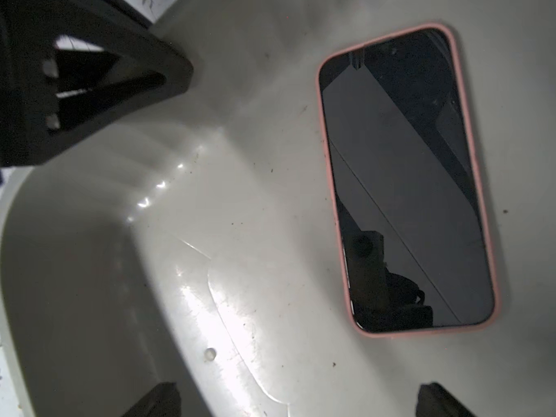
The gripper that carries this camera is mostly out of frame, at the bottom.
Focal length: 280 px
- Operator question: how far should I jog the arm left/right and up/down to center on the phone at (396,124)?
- 5.1 centimeters to the right, 7.3 centimeters up
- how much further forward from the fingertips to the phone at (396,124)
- 10.1 centimeters
